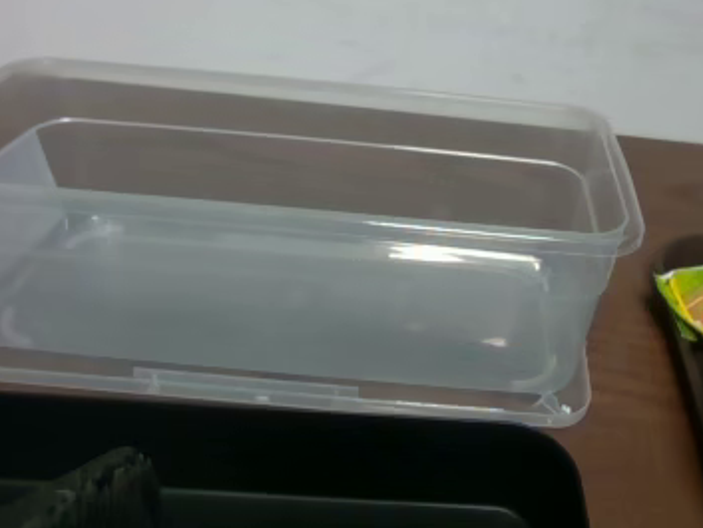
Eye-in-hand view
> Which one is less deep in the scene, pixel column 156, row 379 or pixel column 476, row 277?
pixel column 476, row 277
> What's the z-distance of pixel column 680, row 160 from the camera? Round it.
53 cm
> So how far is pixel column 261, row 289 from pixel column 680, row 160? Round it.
42 cm
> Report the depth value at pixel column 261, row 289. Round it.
29 cm
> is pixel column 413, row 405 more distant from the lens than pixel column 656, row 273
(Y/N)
N
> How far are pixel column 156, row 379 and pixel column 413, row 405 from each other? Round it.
12 cm
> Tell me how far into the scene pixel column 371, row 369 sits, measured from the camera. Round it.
31 cm
